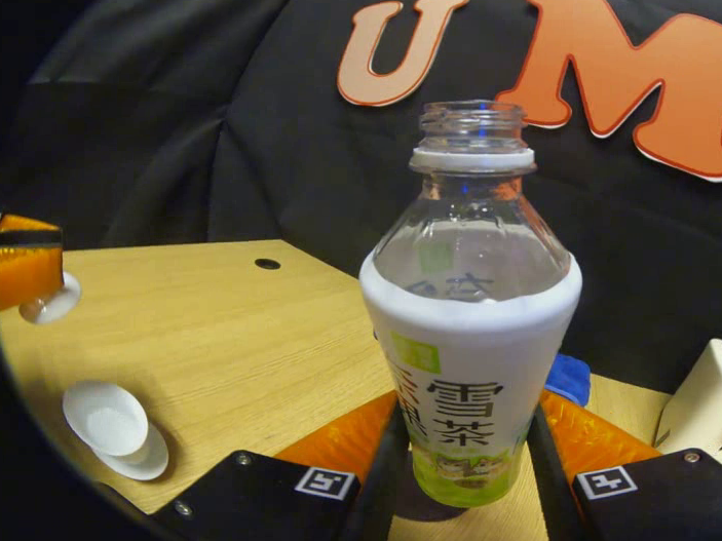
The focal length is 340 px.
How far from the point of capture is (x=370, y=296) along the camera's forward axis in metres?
0.076

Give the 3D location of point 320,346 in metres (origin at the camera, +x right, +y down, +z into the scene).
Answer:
(-0.057, 0.113, 0.427)

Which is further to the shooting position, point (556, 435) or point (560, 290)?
point (556, 435)

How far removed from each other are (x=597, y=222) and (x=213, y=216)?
0.934m

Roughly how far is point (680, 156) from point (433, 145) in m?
0.408

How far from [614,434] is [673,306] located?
379 mm

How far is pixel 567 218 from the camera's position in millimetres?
364

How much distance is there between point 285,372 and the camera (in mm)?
368

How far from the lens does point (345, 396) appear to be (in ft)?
1.104

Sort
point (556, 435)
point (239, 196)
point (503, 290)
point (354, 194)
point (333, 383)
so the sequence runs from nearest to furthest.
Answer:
1. point (503, 290)
2. point (556, 435)
3. point (333, 383)
4. point (354, 194)
5. point (239, 196)

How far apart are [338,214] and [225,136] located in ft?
1.556

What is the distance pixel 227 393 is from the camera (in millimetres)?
308

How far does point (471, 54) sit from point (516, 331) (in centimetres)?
54.3

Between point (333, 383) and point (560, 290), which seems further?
point (333, 383)

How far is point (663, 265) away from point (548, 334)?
396 mm

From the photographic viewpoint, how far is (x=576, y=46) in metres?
0.280

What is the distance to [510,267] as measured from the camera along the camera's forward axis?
0.211ft

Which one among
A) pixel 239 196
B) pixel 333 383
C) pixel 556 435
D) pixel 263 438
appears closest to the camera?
pixel 556 435

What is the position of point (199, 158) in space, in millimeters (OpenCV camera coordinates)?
(-460, -314, 763)

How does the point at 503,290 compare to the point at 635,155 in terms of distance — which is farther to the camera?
the point at 635,155

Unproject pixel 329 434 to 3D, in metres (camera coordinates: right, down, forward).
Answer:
(-0.016, 0.067, 0.107)

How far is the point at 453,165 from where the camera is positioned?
2.65 inches

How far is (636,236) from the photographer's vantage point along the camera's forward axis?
0.301 m
